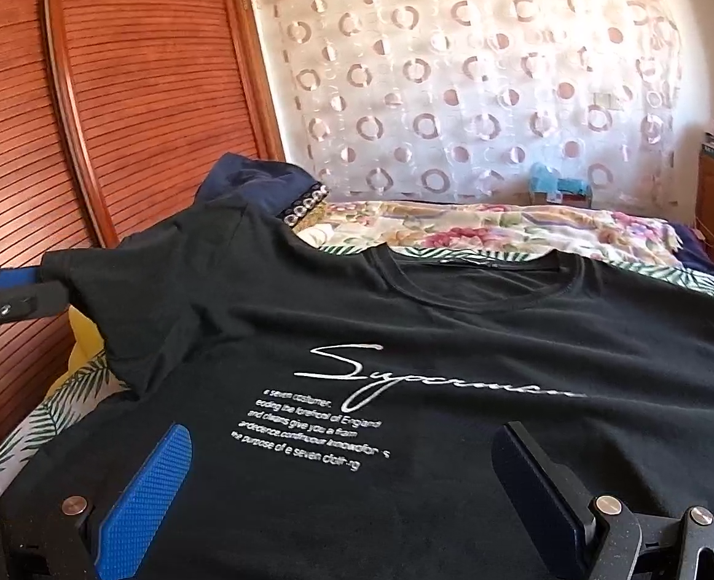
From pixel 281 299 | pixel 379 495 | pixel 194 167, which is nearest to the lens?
pixel 379 495

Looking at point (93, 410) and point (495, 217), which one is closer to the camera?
point (93, 410)

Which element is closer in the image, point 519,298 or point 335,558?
point 335,558

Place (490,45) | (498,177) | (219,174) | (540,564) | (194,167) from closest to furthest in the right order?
(540,564) < (219,174) < (194,167) < (490,45) < (498,177)

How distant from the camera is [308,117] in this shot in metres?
2.134

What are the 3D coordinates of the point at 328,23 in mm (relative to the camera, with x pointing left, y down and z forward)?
(146, -1495, 1751)

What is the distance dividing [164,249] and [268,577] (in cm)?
31.6

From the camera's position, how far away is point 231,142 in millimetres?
1152

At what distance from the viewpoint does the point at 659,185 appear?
58.68 inches

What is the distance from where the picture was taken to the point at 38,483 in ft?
0.655

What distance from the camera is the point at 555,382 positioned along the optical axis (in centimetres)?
24.2

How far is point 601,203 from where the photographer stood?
1690 millimetres

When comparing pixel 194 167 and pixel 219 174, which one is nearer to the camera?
pixel 219 174

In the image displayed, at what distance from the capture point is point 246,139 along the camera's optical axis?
122.2 cm

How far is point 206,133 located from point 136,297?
0.913m

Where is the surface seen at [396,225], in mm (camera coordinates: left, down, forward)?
(-127, -209, 1231)

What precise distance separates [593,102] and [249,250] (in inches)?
75.42

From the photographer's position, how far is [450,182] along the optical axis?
6.632 ft

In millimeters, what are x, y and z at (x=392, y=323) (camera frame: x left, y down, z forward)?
(-31, 29, 338)

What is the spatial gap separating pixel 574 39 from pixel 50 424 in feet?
7.280

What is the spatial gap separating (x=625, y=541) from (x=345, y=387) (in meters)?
0.239

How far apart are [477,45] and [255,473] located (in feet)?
6.653

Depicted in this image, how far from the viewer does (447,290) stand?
376mm
